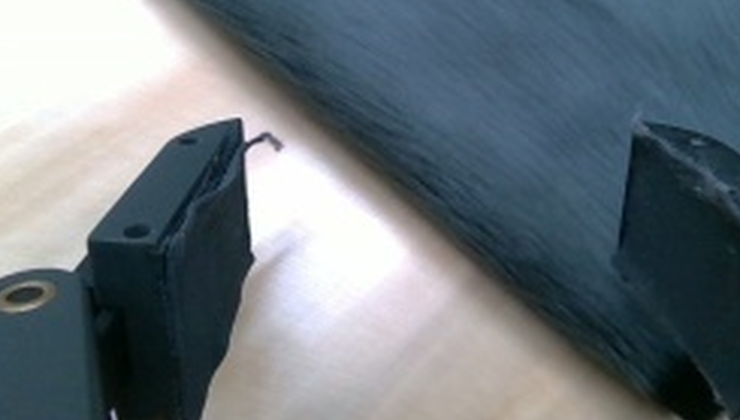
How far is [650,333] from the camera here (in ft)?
0.347

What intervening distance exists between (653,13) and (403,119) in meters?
0.071

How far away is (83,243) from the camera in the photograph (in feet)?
0.383

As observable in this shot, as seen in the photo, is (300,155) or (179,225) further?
(300,155)

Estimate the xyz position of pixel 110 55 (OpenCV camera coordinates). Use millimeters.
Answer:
(-55, -33, 135)

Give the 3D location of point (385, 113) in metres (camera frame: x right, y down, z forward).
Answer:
(0.003, -0.020, 0.134)

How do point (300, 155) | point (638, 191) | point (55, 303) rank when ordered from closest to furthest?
1. point (55, 303)
2. point (638, 191)
3. point (300, 155)

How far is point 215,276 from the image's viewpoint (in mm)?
80

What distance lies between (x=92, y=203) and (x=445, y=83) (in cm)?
7.5

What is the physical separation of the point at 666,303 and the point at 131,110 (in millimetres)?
102

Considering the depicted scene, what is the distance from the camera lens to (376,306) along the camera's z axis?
0.116 metres

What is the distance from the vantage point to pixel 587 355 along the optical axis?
0.115 m

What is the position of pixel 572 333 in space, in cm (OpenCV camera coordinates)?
(3.5, 2.1, 11.6)

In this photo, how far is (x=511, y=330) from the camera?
116mm

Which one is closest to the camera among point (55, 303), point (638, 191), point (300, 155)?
point (55, 303)

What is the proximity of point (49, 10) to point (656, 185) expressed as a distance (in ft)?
0.416

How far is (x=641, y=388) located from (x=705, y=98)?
6.5cm

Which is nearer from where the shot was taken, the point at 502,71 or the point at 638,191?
the point at 638,191

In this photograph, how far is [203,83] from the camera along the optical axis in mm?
134

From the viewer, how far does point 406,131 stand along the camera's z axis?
0.133m

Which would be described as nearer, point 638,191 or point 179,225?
point 179,225

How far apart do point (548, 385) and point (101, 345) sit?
0.074 m

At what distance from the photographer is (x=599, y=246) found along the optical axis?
12.5 cm
